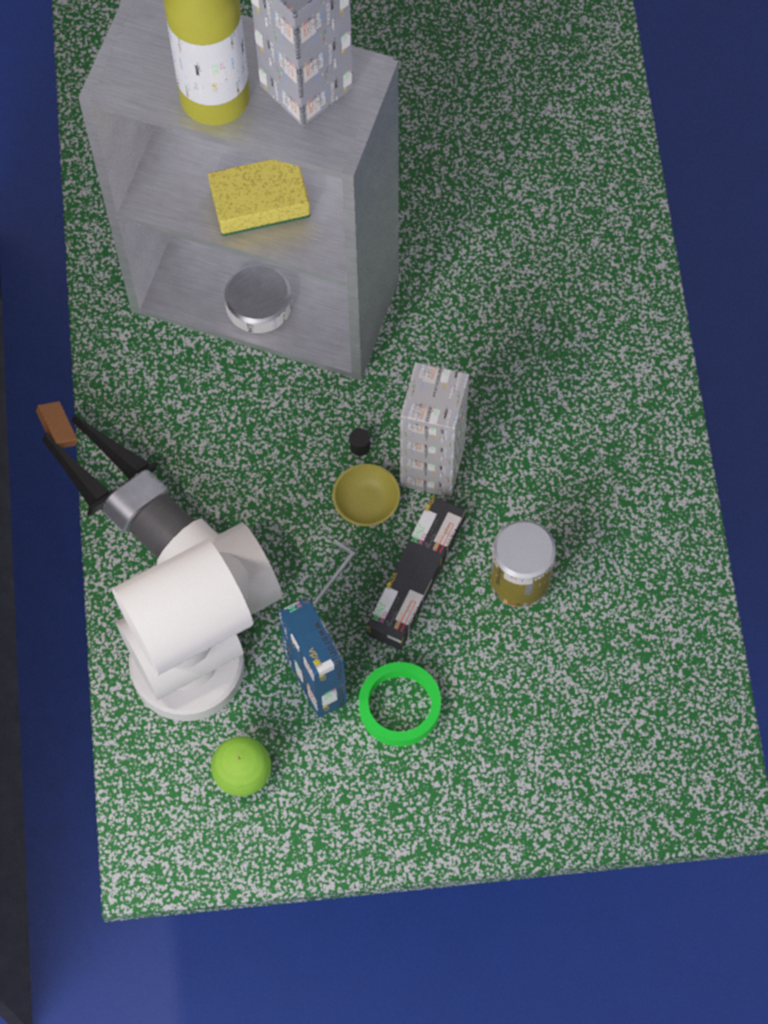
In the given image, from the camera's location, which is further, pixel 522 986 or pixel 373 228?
pixel 522 986

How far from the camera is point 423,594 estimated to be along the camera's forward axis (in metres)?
2.69

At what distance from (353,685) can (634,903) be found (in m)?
0.79

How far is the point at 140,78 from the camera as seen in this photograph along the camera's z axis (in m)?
2.41

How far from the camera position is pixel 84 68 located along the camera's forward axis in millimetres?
3013

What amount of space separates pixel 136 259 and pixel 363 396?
0.33m

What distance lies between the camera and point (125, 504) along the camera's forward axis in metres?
2.67

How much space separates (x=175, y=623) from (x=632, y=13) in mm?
1227

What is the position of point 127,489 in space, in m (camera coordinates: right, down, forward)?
(-0.309, -0.027, 2.677)

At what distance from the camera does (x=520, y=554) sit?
8.614ft

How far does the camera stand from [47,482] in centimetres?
351.0

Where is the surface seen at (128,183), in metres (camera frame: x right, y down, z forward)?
(-0.304, -0.390, 2.639)

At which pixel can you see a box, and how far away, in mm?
(416,573), 2694 mm

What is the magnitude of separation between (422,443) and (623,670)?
36.9cm

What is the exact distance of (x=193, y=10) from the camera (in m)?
2.21

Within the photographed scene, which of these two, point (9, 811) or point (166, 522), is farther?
point (9, 811)

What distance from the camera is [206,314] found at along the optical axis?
2856 millimetres

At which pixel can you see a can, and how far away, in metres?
(522,563), 2.621 metres

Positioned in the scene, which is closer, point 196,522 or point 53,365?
point 196,522
